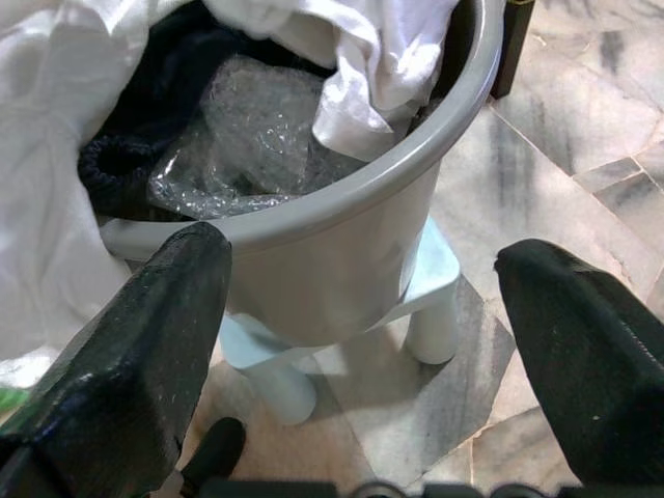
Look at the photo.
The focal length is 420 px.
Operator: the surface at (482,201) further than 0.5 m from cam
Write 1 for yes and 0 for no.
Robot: 1
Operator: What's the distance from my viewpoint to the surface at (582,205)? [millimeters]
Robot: The depth is 830 mm.
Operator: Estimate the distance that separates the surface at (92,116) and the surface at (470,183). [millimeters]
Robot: I'd say 797 mm.
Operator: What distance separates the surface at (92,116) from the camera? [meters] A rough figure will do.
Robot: Looks like 0.20 m.
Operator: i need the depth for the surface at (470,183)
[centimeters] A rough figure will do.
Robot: It's 88 cm away.
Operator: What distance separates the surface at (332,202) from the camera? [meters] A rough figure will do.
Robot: 0.19 m or so.
